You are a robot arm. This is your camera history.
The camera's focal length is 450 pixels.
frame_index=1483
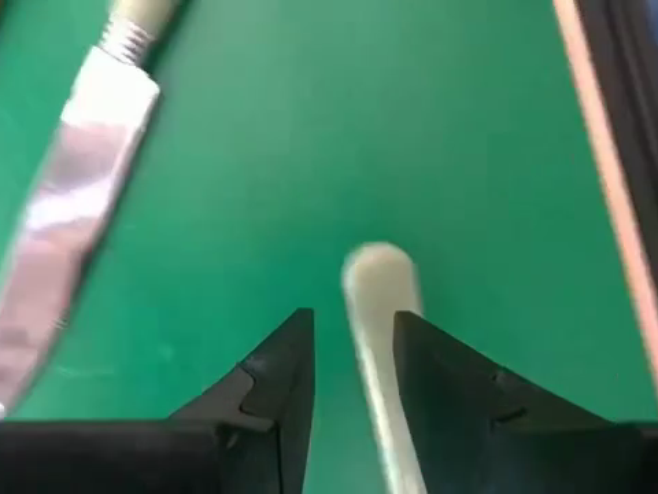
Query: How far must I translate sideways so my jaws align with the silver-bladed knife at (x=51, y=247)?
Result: It's 86 mm left.
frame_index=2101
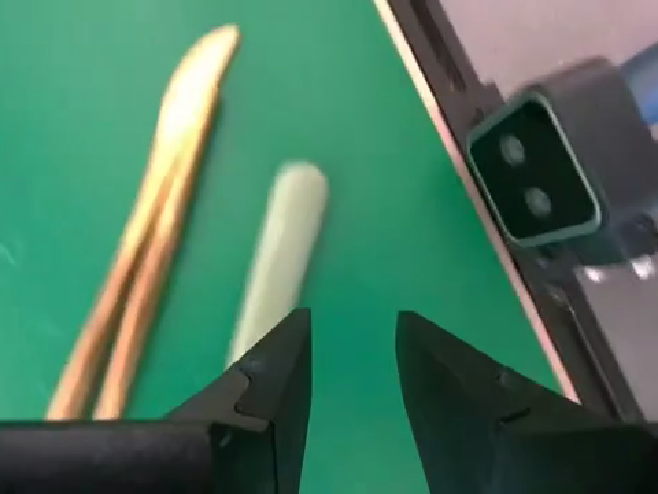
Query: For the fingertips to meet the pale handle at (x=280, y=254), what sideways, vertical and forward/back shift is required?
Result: 23 mm left, 0 mm up and 53 mm forward from the fingertips.
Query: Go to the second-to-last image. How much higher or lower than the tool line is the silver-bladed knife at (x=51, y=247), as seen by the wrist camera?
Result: Jog 13 mm up.
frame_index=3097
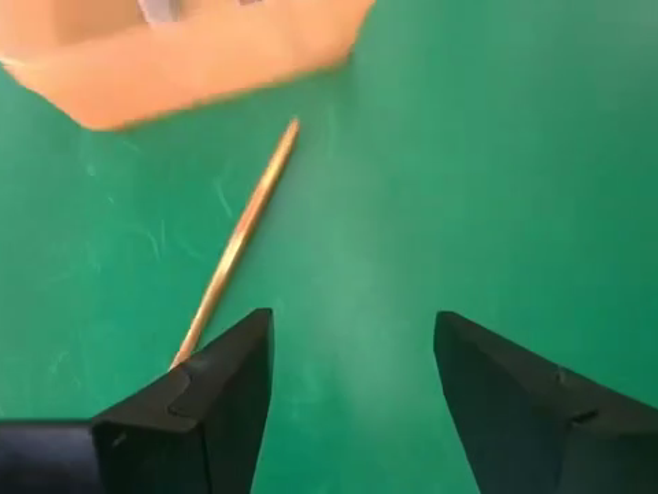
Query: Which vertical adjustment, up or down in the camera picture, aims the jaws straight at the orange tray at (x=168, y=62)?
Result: Up.
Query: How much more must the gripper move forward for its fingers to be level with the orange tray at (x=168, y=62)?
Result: 132 mm.
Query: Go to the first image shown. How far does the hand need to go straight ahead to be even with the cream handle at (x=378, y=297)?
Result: 20 mm.
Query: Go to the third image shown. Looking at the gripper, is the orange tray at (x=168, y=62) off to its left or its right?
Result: Left, judging by the image.
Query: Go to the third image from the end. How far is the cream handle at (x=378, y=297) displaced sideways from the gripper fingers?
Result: 8 mm right to line up with the cream handle at (x=378, y=297).
